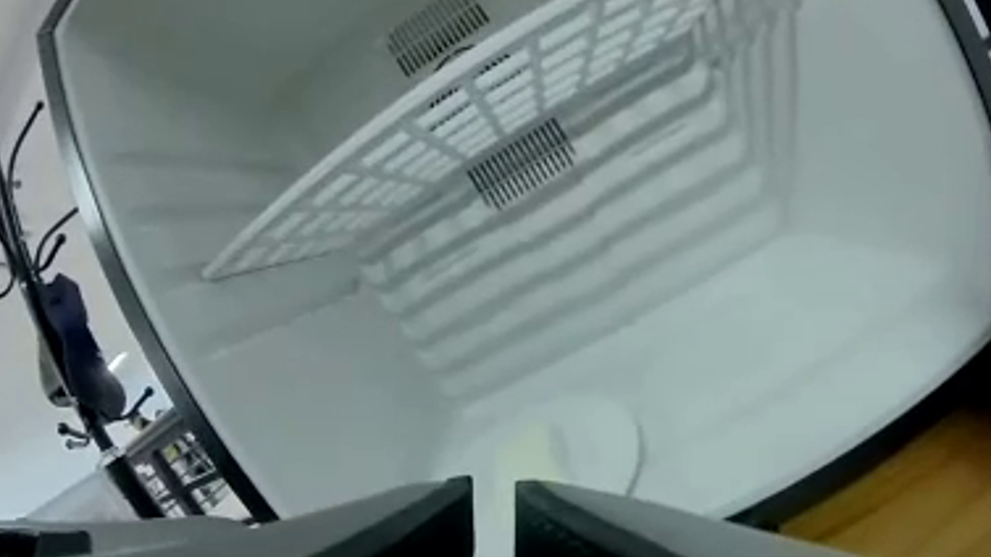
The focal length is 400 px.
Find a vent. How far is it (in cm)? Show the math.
Location: (540, 153)
Endpoints: (478, 193), (566, 139)
Apparent span = sqrt((566 - 478)^2 + (193 - 139)^2) = 103 px
Real span: about 8.7 cm
Depth = focal length * real span / apparent span = 400 * 8.7 / 103 = 33.8 cm
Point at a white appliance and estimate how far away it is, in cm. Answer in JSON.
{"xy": [684, 38], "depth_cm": 28.0}
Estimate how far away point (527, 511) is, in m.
0.09
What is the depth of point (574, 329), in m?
0.34
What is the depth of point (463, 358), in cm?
35.9
